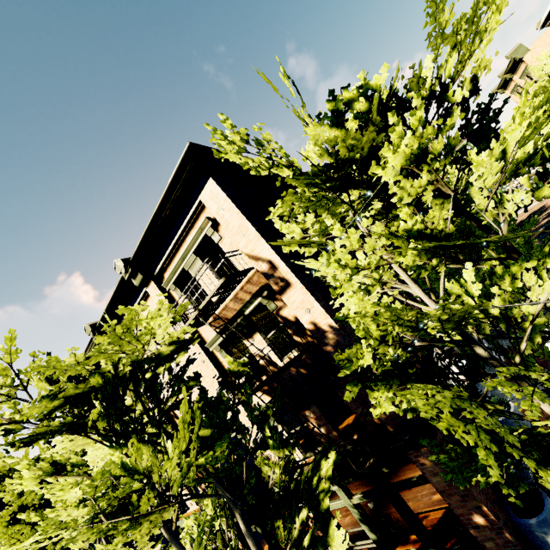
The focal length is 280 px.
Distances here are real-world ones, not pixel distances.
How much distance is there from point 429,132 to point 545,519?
9.00 metres

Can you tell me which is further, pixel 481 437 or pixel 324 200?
pixel 324 200

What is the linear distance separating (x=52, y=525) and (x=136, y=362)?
2.41 meters

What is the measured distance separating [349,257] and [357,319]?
110 cm

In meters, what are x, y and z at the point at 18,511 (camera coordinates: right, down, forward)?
(-8.08, 7.46, 8.66)

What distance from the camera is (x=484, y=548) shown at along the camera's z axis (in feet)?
22.3

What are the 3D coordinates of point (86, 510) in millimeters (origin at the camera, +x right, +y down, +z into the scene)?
(-2894, 3619, 4219)

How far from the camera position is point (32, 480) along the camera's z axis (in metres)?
4.53

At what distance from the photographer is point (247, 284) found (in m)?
9.10

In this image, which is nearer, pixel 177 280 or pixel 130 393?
pixel 130 393

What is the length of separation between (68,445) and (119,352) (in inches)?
157

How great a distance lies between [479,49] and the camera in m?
4.62

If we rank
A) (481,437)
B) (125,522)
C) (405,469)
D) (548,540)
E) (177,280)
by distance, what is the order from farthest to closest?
(405,469)
(177,280)
(548,540)
(125,522)
(481,437)

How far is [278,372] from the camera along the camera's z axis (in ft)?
24.1

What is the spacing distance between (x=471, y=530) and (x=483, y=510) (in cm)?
75

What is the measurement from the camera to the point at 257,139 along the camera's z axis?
4.86 meters

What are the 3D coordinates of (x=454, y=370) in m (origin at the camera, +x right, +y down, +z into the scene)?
(7.23, 3.87, 11.09)

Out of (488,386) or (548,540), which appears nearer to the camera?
(488,386)

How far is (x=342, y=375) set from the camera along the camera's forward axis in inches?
180

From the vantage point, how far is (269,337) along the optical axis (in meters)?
9.23

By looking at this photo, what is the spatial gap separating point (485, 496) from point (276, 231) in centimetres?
907

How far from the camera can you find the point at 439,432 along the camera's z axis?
7324 mm

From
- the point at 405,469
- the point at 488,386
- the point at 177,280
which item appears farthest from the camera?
the point at 405,469
